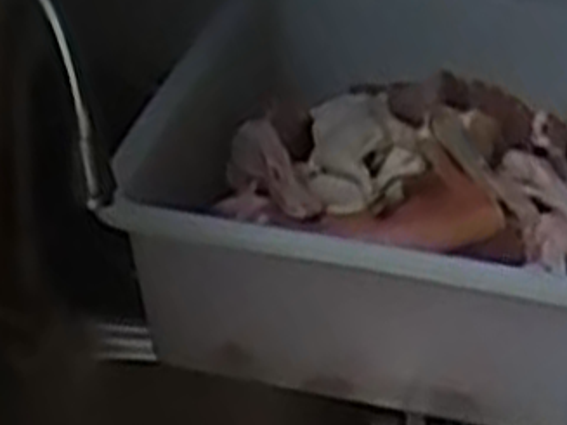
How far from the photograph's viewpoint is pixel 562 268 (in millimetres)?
898

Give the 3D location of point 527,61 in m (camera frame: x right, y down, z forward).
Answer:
(0.272, -0.168, 1.526)

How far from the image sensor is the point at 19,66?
715 millimetres

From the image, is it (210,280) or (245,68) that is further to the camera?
(245,68)

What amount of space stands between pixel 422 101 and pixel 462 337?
0.179 metres

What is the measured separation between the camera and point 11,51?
0.695 metres

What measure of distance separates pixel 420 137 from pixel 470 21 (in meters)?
0.605

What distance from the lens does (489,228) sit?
0.920m

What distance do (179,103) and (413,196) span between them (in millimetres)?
169

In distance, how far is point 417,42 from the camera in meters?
1.476

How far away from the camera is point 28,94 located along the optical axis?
0.747 m

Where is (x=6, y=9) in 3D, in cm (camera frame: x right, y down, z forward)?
(-13.7, -10.0, 66.2)

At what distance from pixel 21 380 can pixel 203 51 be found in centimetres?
24.4

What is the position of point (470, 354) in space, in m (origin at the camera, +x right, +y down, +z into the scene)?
(0.119, 0.091, 0.873)

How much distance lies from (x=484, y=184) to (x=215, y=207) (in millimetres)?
184

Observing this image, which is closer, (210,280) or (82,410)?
(210,280)

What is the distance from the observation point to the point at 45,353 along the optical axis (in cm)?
87.2

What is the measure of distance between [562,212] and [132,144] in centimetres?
30.5

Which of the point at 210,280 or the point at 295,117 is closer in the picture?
the point at 210,280

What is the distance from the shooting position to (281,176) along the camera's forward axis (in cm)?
91.4

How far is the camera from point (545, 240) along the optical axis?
92.3cm
